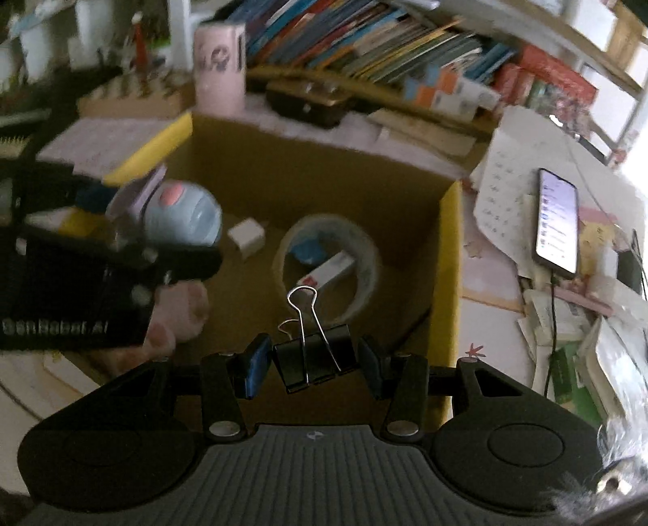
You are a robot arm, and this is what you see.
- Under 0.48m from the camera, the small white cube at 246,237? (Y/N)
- Y
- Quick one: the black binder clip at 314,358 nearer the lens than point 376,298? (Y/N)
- Y
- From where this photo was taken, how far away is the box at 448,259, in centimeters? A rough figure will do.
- 17cm, roughly.
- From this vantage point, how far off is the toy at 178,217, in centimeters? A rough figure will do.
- Around 13cm.
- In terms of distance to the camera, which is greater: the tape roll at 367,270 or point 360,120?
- Point 360,120 is the more distant one.
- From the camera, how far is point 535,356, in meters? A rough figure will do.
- Around 0.24m.
